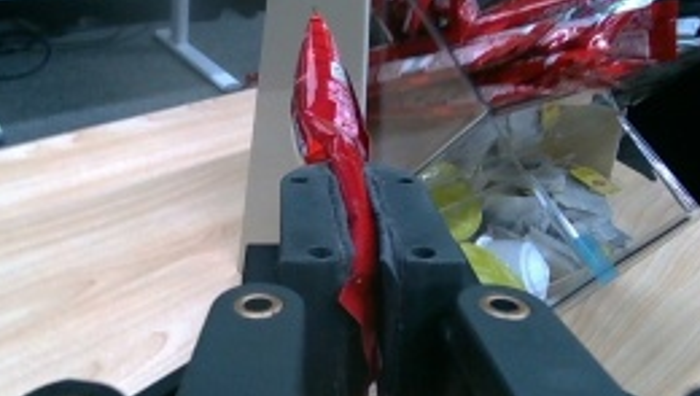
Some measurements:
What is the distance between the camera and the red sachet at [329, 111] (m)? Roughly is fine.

around 0.12m

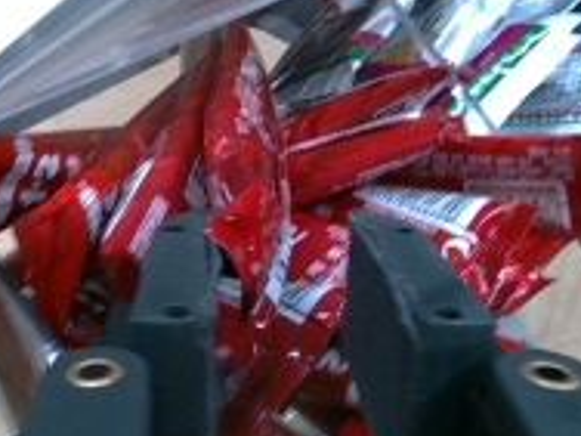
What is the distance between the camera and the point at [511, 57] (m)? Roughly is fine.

around 0.21m

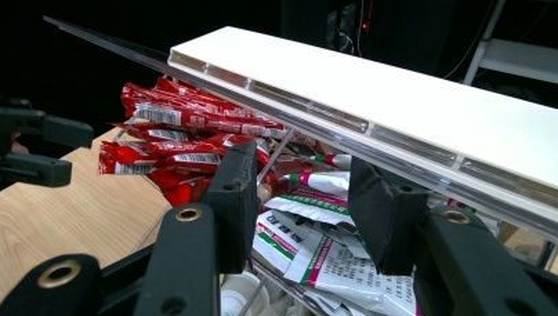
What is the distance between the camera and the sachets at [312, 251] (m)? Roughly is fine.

around 0.16m

